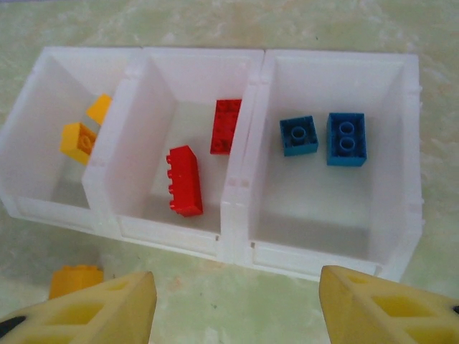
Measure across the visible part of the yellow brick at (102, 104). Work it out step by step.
Real span ≈ 3.2 cm
Endpoints: (92, 119), (109, 97)
Span in pixels = sqrt((109 - 92)^2 + (119 - 97)^2) = 28 px
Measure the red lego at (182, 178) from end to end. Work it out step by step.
Real span ≈ 6.9 cm
Endpoints: (179, 147), (187, 216)
Span in pixels = sqrt((187 - 179)^2 + (216 - 147)^2) = 69 px
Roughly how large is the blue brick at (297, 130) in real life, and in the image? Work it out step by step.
Real span ≈ 3.5 cm
Endpoints: (296, 118), (301, 153)
Span in pixels = sqrt((301 - 296)^2 + (153 - 118)^2) = 35 px
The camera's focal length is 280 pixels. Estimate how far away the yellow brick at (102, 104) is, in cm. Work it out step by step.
Depth = focal length * real span / span in pixels = 280 * 3.2 / 28 = 32.0 cm
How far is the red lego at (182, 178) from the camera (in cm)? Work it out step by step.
Depth = focal length * real span / span in pixels = 280 * 6.9 / 69 = 28.0 cm
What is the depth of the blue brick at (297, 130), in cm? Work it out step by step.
Depth = focal length * real span / span in pixels = 280 * 3.5 / 35 = 28.0 cm
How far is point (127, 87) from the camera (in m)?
0.258
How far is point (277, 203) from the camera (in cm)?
27.0
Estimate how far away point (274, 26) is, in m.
0.354
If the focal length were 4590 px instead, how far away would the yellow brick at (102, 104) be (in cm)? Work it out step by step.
Depth = focal length * real span / span in pixels = 4590 * 3.2 / 28 = 524.6 cm
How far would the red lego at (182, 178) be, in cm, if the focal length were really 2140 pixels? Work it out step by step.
Depth = focal length * real span / span in pixels = 2140 * 6.9 / 69 = 214.0 cm
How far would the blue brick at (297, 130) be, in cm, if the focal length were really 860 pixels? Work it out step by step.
Depth = focal length * real span / span in pixels = 860 * 3.5 / 35 = 86.0 cm
